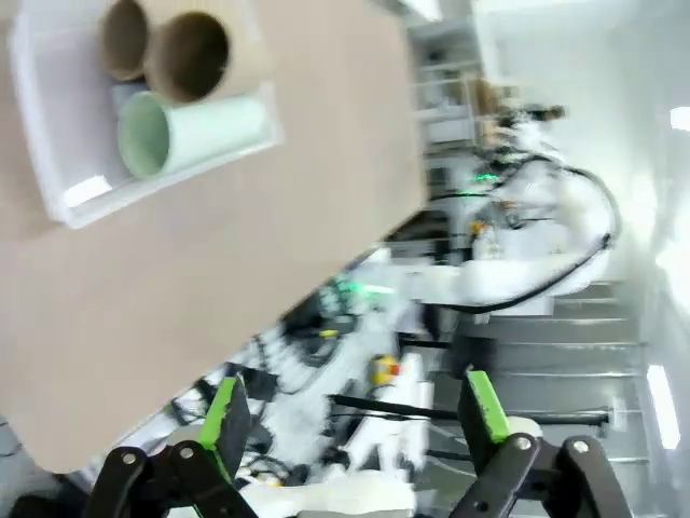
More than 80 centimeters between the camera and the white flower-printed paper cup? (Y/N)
I don't see the white flower-printed paper cup anywhere in the frame.
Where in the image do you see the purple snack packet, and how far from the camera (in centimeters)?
I'd need a view that shows the purple snack packet, and this one doesn't.
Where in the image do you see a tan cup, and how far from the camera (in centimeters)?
[189, 54], 31.1 centimeters
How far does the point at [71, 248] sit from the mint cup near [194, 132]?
16.4 centimeters.
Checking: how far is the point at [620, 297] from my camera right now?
388.6 centimeters.
